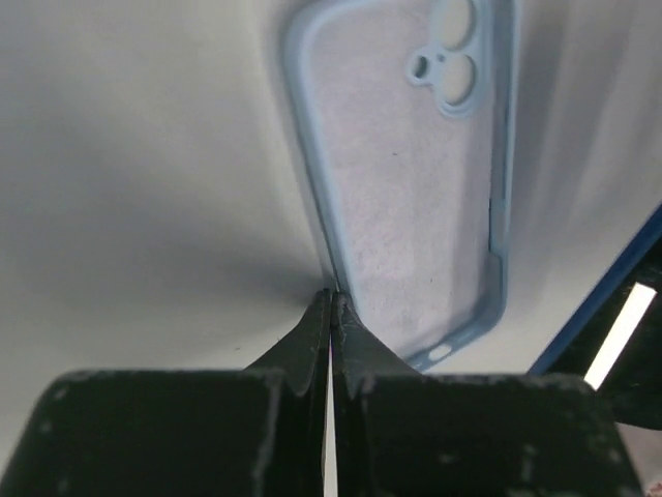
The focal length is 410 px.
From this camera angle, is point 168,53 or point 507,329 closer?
point 168,53

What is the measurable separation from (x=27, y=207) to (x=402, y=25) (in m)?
0.113

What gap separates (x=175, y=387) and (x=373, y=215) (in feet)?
0.388

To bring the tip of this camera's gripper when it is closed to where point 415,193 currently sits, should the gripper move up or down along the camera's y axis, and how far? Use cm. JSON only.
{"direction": "up", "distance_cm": 4.0}

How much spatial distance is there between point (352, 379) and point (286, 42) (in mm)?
88

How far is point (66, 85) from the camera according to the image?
90 millimetres

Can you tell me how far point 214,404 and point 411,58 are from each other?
0.124m

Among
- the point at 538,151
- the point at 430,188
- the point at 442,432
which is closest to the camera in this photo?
the point at 442,432

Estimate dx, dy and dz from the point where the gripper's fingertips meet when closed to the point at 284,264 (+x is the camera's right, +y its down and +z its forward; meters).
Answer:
(-0.015, -0.013, -0.011)

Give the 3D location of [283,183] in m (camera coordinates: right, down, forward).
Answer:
(-0.016, -0.021, 0.125)

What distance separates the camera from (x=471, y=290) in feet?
0.641

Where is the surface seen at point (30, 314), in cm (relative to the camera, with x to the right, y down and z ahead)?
(-8.2, 1.7, 10.7)

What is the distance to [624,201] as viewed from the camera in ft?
0.741

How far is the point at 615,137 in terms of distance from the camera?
0.642 feet

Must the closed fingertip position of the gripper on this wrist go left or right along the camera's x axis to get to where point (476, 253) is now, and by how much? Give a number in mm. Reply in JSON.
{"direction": "right", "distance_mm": 67}

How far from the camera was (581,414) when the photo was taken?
0.032 metres

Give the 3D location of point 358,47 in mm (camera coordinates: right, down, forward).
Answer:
(7, -59, 117)

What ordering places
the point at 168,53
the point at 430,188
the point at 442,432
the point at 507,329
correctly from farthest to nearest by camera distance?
1. the point at 507,329
2. the point at 430,188
3. the point at 168,53
4. the point at 442,432

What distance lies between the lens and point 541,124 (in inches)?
6.59

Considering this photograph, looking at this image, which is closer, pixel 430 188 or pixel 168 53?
pixel 168 53

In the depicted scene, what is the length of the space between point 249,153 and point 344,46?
0.041 metres

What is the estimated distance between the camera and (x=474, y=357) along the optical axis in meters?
0.224

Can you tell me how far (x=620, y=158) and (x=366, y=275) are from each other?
15.4cm

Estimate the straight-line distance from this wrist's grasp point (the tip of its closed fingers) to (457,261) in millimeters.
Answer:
66

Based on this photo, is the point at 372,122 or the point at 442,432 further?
the point at 372,122

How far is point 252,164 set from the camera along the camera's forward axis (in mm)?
118

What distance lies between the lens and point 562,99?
0.167 meters
